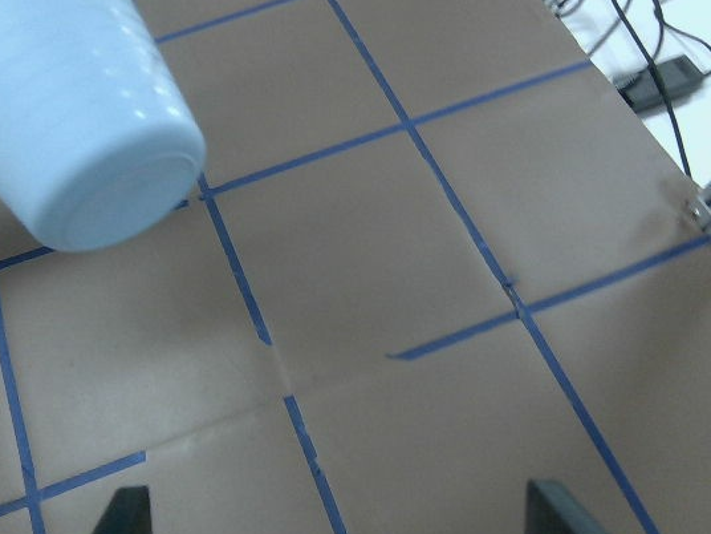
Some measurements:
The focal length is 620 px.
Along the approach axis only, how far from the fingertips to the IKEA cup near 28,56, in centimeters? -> About 2.9 centimeters.
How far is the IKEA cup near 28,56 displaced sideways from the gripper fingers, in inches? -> Left 3.4 inches.
